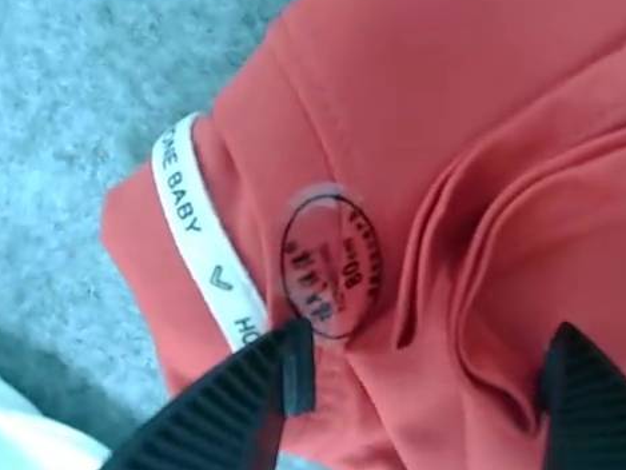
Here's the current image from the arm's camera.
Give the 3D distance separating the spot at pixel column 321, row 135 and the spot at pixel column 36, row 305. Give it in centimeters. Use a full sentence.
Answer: Measured point to point, the spot at pixel column 321, row 135 and the spot at pixel column 36, row 305 are 8.9 cm apart.
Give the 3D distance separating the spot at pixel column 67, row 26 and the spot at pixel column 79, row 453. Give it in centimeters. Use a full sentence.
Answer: Measured point to point, the spot at pixel column 67, row 26 and the spot at pixel column 79, row 453 are 10.1 cm apart.
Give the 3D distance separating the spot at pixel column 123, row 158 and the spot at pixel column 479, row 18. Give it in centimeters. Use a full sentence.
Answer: Measured point to point, the spot at pixel column 123, row 158 and the spot at pixel column 479, row 18 are 8.5 cm apart.
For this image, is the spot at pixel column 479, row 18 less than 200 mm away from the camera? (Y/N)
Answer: Y
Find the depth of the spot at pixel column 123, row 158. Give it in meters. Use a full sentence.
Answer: The depth of the spot at pixel column 123, row 158 is 0.144 m.
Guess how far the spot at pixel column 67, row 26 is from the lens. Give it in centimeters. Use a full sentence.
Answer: Measured from the camera, the spot at pixel column 67, row 26 is 13.7 cm away.
